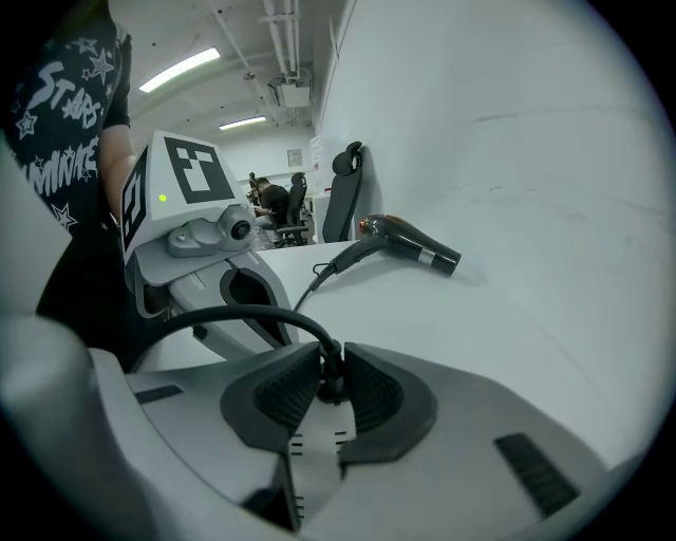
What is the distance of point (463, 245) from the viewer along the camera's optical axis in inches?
11.64

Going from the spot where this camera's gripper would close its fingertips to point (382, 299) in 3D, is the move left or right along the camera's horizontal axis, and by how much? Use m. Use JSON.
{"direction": "right", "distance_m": 0.078}

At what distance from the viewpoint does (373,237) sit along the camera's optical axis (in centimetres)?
34.5

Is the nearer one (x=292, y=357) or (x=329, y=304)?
(x=292, y=357)

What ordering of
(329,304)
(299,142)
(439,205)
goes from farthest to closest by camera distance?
1. (299,142)
2. (439,205)
3. (329,304)

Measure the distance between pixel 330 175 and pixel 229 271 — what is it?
4.320 ft

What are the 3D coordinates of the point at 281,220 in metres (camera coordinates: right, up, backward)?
(-0.826, 0.710, -2.279)

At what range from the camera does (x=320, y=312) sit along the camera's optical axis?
0.726 ft

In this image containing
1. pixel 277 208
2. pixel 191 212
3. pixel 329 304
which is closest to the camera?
pixel 191 212

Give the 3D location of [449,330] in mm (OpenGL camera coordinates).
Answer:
(143, -79, -169)

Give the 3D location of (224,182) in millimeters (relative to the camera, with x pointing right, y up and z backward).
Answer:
(-87, 66, -100)

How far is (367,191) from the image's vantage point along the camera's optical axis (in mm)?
834

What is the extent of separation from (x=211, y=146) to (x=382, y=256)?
0.358m

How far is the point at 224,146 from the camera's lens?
337.5 cm

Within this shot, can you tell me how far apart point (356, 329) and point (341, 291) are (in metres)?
0.083

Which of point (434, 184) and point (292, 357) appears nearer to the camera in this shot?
point (292, 357)

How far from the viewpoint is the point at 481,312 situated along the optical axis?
0.598ft

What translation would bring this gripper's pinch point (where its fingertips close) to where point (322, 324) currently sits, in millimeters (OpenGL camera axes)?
(-11, -22, -93)

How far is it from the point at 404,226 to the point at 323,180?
1.143 meters

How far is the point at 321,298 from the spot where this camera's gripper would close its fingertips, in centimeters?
14.3

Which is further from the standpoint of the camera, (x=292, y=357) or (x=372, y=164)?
(x=372, y=164)

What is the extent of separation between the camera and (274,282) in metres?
0.143

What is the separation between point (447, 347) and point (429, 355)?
0.027m

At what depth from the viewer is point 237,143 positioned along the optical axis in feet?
11.163

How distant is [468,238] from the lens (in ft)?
0.913

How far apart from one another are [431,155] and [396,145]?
0.669 feet

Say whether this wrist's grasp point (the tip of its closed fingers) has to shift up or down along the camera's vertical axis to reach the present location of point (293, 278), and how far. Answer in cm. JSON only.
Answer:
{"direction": "up", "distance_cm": 3.1}
